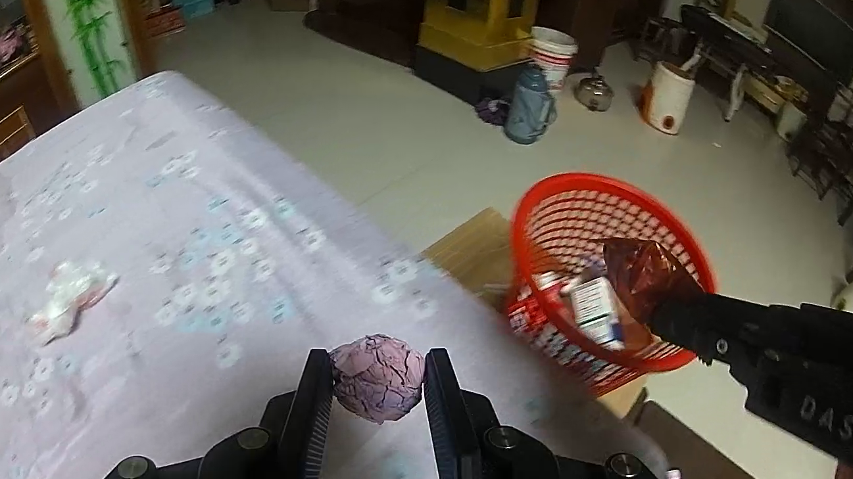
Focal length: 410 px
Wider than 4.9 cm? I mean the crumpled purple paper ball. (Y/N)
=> N
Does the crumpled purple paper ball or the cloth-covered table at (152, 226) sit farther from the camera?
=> the cloth-covered table
